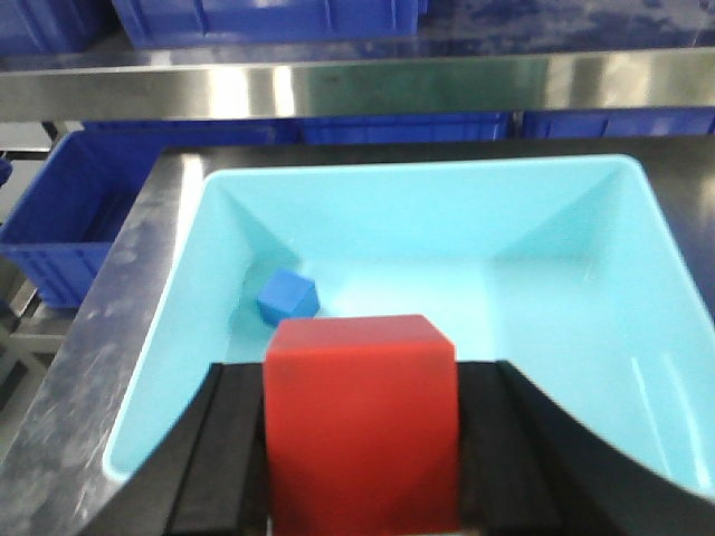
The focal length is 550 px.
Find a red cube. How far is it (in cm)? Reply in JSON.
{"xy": [363, 413], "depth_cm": 9.4}
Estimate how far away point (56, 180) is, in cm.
101.3
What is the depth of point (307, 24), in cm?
57.1
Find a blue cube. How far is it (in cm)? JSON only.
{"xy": [288, 296], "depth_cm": 41.3}
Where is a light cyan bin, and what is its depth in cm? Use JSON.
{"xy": [544, 262], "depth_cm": 45.7}
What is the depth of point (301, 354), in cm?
9.1
